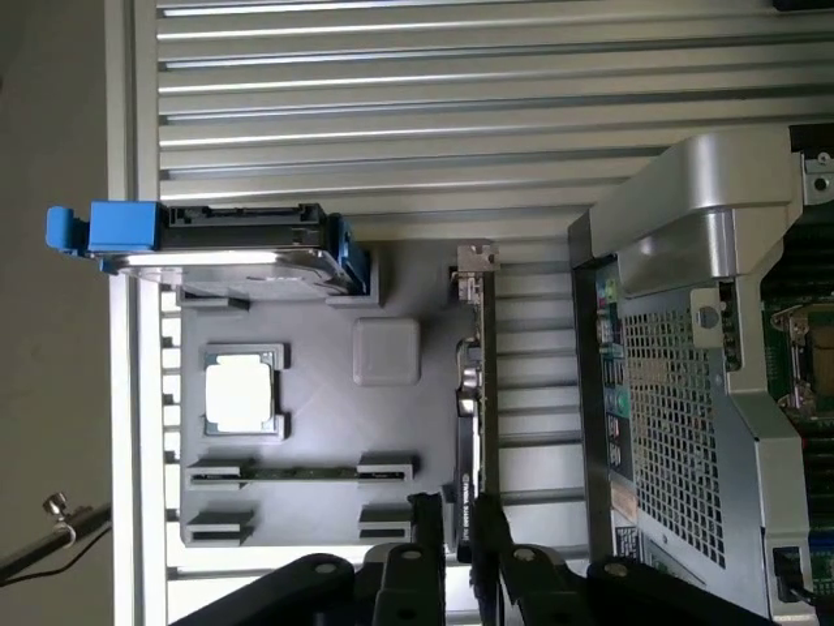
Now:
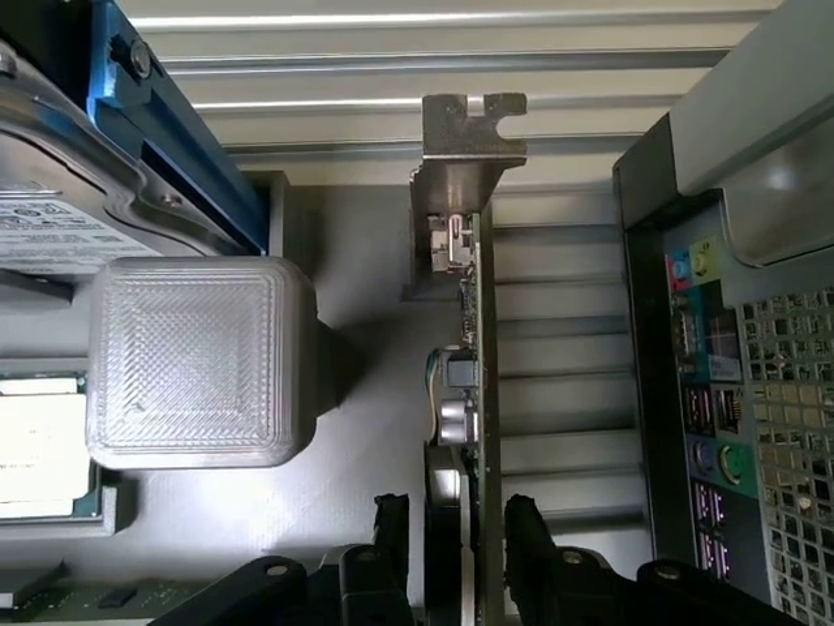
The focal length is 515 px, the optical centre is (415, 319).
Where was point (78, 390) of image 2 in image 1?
[261, 362]
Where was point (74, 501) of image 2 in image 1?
[262, 423]
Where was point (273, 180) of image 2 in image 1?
[372, 248]
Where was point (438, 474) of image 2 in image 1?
[463, 402]
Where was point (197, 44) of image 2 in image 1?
[313, 150]
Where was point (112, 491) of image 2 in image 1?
[281, 417]
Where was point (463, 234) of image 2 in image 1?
[475, 287]
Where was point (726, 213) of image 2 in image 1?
[619, 267]
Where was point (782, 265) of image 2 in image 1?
[637, 299]
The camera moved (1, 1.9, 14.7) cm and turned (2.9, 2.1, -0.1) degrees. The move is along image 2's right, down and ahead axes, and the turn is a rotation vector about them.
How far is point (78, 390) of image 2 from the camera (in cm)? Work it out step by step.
In image 1: (261, 362)
Lens distortion: small
With the camera's turn undone = (261, 362) rotated by (-2.9, -2.1, 0.1) degrees = (239, 389)
Shift in x = 239 − 78 = 161 px
Pixels from centre = 239 − 415 = -176 px
Depth = (focal length × move right − pixels from centre × move ahead) ÷ shift = (515 × 1 − (-176) × 14.7) ÷ 161 = (515 − (-2587.2)) ÷ 161 = 3102.2 ÷ 161 = 19.3 cm
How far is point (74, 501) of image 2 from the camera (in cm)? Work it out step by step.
In image 1: (262, 423)
Lens distortion: small
With the camera's turn undone = (262, 423) rotated by (-2.9, -2.1, 0.1) degrees = (239, 452)
Shift in x = 239 − 74 = 165 px
Pixels from centre = 239 − 415 = -176 px
Depth = (focal length × move right − pixels from centre × move ahead) ÷ shift = (515 × 1 − (-176) × 14.7) ÷ 165 = (515 − (-2587.2)) ÷ 165 = 3102.2 ÷ 165 = 18.8 cm
